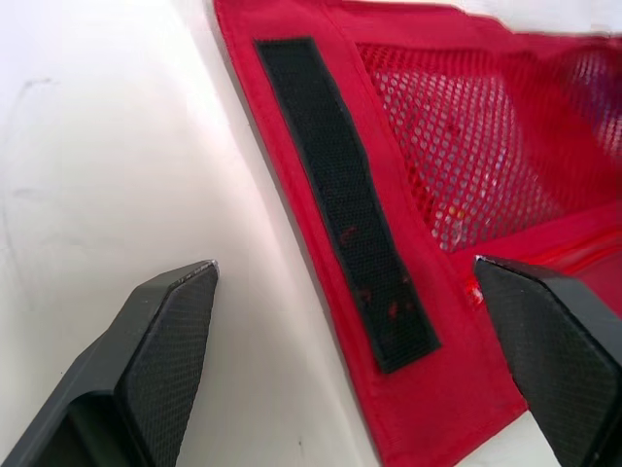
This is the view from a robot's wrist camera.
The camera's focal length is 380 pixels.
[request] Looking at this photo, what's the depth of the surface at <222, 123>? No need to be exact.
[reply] 4 inches
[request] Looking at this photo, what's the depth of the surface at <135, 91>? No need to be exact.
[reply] 4 inches
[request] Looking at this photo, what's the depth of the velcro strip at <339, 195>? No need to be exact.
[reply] 5 inches
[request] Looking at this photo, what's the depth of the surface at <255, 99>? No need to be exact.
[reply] 5 inches
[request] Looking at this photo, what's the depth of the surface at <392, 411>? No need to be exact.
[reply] 4 inches
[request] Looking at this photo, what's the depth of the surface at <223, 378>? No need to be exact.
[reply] 4 inches
